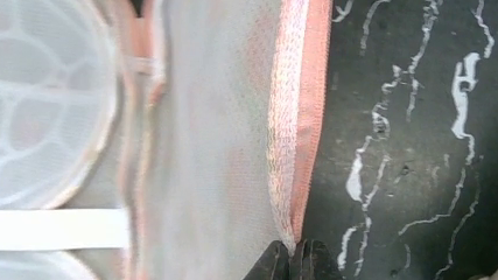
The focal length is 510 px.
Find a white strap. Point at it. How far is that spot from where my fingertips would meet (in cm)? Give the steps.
Where the fingertips would meet: at (293, 250), depth ≈ 14.9 cm
White strap: at (71, 228), depth ≈ 28.5 cm
Forward = object depth − fingertip depth = 28.5 − 14.9 = 13.6 cm
Right of the fingertips ≈ -13.3 cm
Down from the fingertips ≈ 0.3 cm
Total distance = √(forward² + right² + down²) = √(13.6² + (-13.3)² + 0.3²) = 19.0 cm
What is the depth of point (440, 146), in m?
0.305
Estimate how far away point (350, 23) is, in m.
0.303
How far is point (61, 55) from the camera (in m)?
0.281
